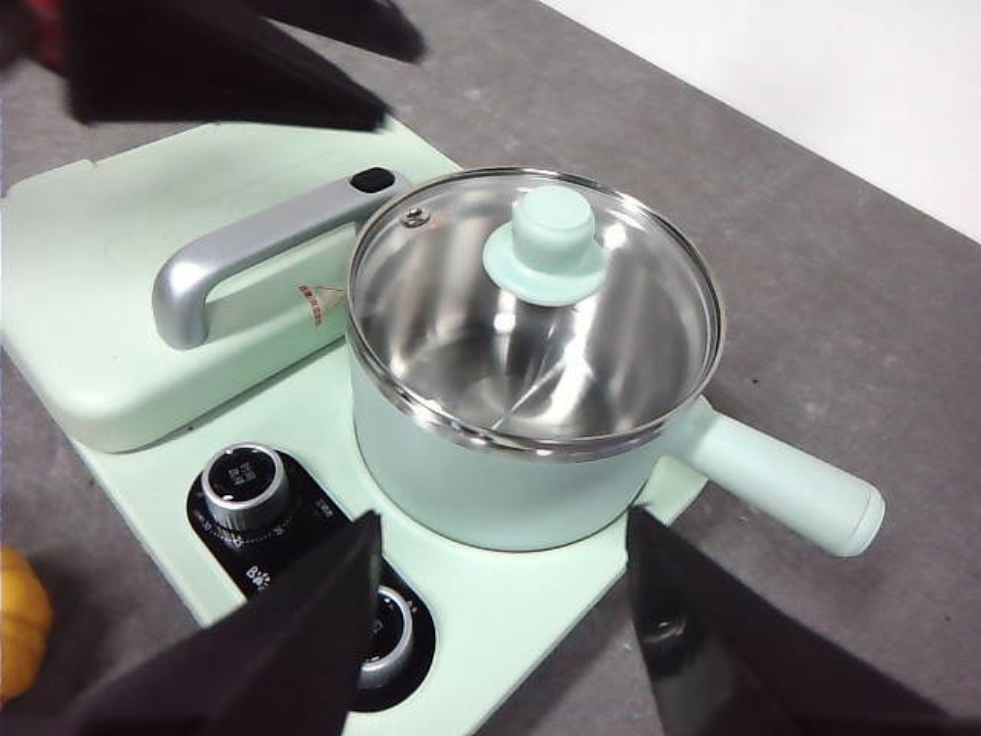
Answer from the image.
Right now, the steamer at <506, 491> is 143 millimeters from the gripper tips.
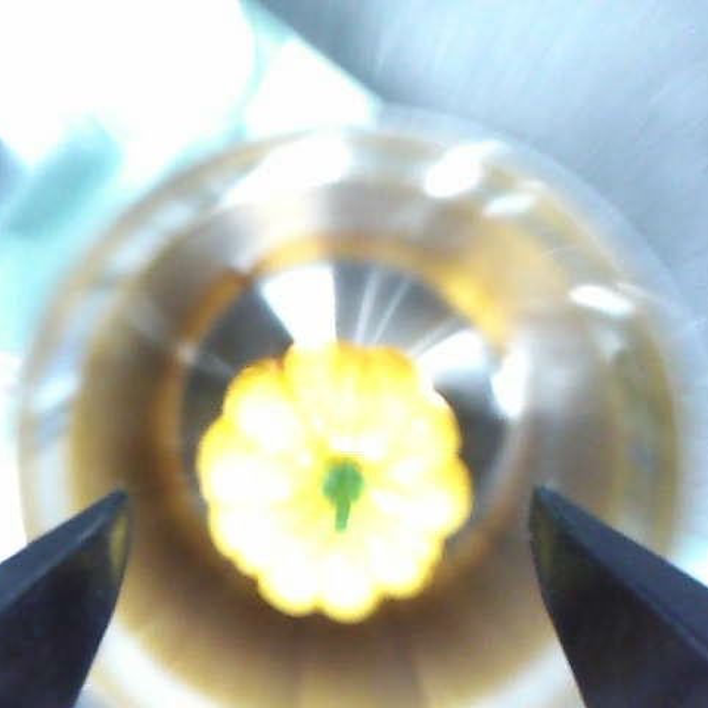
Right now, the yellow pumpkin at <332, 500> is 58 millimeters from the gripper tips.
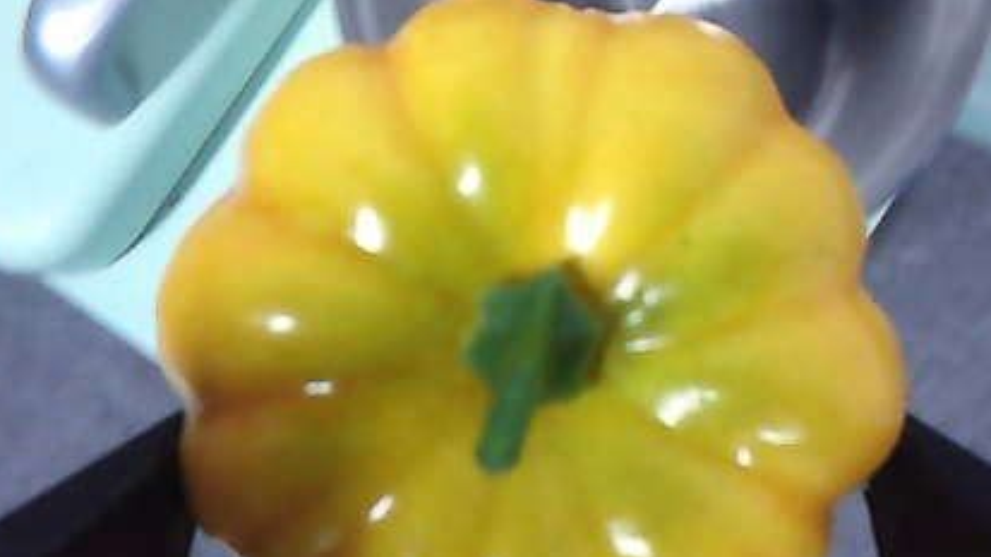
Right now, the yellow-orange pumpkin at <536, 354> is 32 millimeters from the gripper tips.
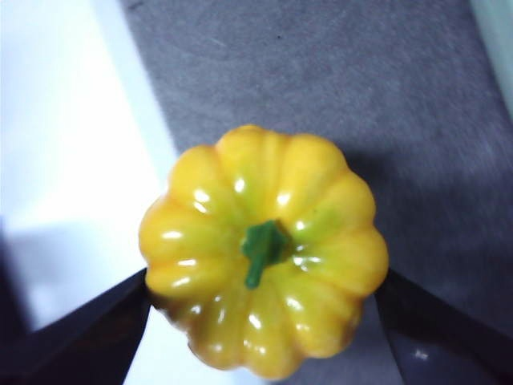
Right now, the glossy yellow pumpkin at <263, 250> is 37 millimeters from the gripper tips.
